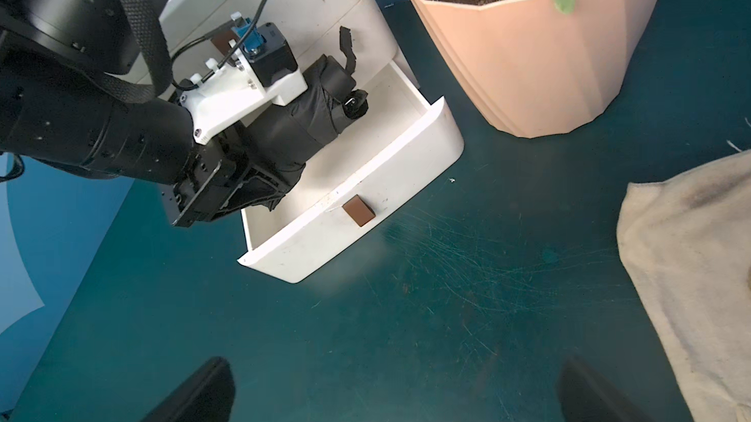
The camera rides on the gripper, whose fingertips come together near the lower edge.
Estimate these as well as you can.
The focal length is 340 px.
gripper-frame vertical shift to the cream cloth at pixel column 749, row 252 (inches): 2.3 down
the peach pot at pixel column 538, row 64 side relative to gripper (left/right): right
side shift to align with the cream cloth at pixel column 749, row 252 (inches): 10.0 right
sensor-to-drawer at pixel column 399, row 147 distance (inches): 13.5
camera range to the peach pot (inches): 10.0
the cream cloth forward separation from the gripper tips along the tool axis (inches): 5.5
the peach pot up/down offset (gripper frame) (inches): 2.1 up
